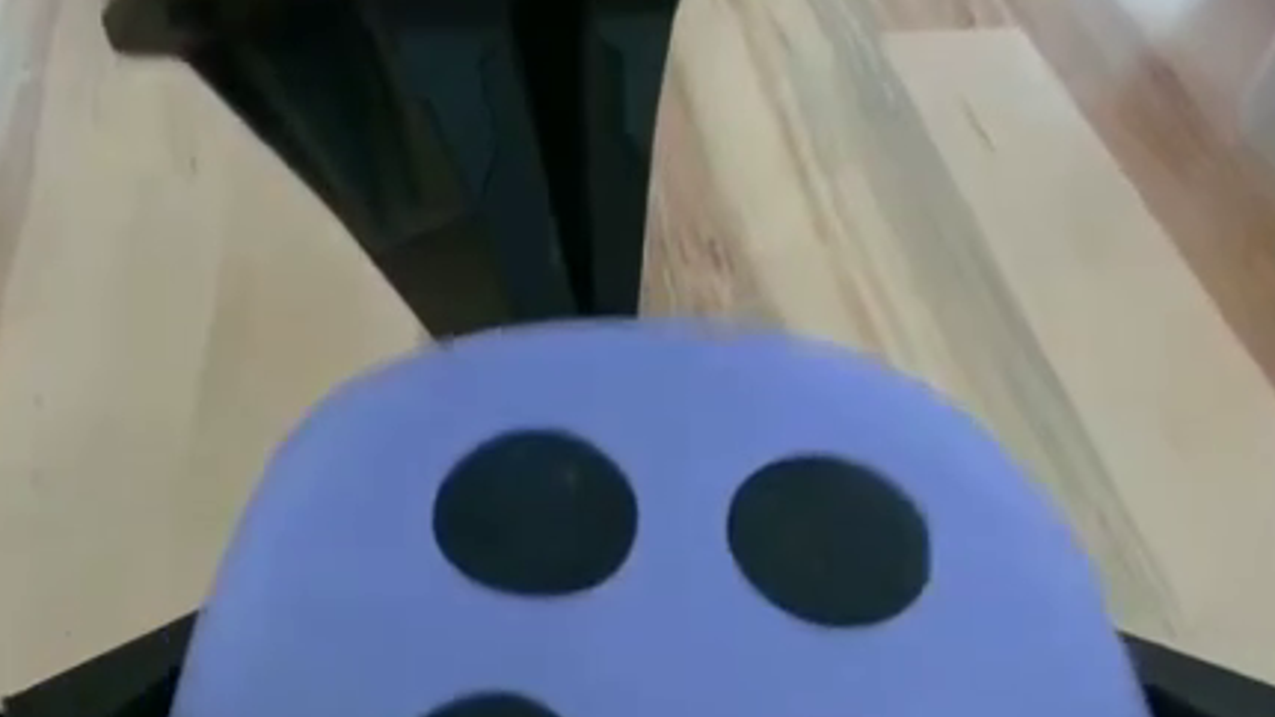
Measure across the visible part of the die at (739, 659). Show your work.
Real size ≈ 7.5 cm
Opposite edges: (185, 659), (1125, 659)
Size in pixels = 1125 - 185 = 940 px
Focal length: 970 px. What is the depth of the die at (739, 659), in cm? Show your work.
Depth = focal length · real size / size in pixels = 970 · 7.5 / 940 = 7.7 cm
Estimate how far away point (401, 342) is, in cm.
20.2
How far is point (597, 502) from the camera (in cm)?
8.0
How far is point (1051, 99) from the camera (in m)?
0.256
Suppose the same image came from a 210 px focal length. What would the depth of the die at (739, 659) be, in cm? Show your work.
Depth = focal length · real size / size in pixels = 210 · 7.5 / 940 = 1.7 cm
